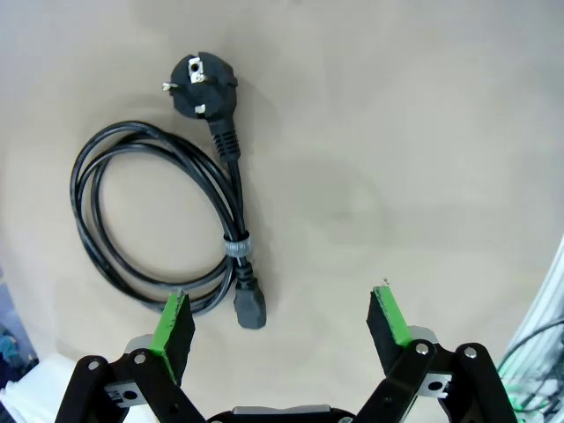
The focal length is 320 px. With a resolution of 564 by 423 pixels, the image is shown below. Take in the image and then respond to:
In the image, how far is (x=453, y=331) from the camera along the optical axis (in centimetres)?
23.3

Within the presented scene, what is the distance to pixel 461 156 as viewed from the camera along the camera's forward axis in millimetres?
181

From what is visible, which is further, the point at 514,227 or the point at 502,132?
the point at 514,227

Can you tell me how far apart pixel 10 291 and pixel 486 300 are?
1.812ft

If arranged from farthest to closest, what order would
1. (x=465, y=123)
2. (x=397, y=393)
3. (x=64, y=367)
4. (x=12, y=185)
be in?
(x=64, y=367)
(x=12, y=185)
(x=465, y=123)
(x=397, y=393)

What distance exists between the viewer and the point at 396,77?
17.1 centimetres

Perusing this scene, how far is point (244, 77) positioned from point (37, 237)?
10.56 inches

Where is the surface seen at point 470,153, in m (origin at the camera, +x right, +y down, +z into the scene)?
(0.123, -0.041, 0.180)

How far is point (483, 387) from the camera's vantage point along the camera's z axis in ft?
0.237

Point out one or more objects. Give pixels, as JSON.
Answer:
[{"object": "black round-plug power cord", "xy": [234, 247]}]

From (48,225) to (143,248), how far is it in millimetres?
118

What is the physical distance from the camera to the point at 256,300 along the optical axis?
0.729 feet

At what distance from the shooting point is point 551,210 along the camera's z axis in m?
0.181

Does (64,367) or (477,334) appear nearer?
(477,334)

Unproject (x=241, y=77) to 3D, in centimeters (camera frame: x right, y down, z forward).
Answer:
(-2.4, -8.7, 18.5)

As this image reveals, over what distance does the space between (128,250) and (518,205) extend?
1.014 ft

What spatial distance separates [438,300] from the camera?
8.80 inches

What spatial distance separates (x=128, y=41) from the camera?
183 millimetres
